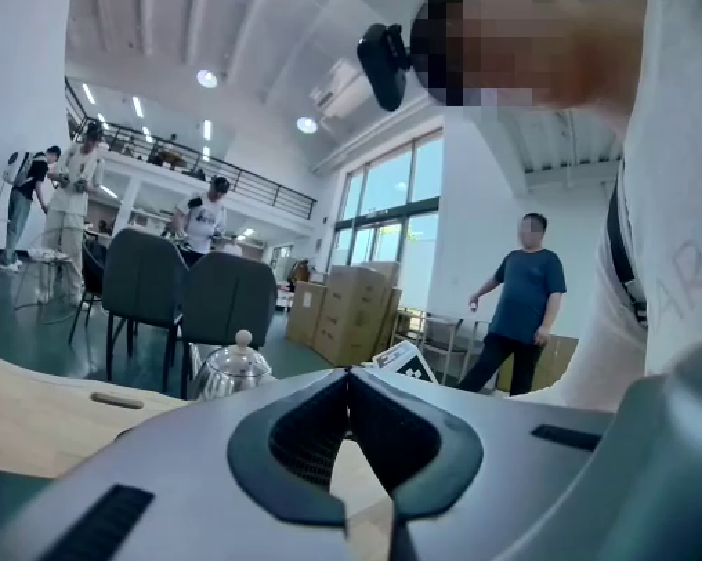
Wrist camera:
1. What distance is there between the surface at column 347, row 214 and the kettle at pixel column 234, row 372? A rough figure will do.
About 5.7 m
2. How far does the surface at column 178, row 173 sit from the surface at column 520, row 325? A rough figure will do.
About 6.9 m
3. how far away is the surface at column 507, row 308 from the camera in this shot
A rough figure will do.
About 1.5 m
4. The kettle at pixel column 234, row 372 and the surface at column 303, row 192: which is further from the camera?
The surface at column 303, row 192
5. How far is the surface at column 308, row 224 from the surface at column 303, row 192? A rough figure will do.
About 1.0 m
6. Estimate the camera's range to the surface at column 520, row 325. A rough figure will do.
About 1.4 m
